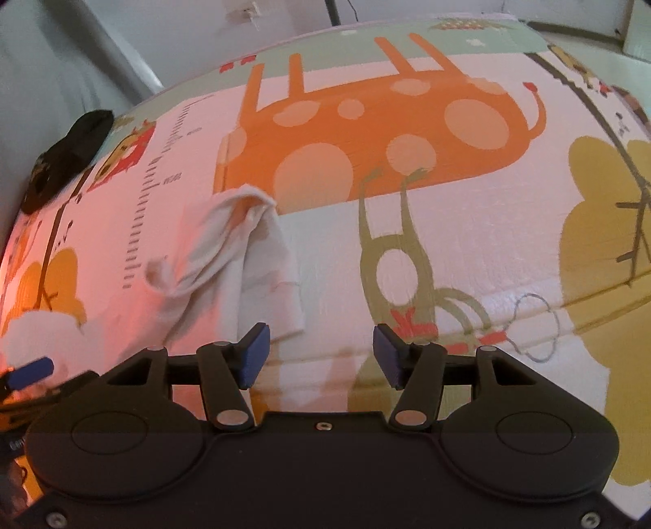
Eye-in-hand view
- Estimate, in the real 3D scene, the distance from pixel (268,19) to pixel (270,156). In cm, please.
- 133.9 cm
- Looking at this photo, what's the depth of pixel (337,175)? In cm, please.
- 27.5 cm
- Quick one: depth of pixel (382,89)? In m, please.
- 0.320 m
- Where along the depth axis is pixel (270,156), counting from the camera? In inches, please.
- 12.0 in
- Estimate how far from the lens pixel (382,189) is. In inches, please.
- 10.1 in
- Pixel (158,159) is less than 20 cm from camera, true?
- no
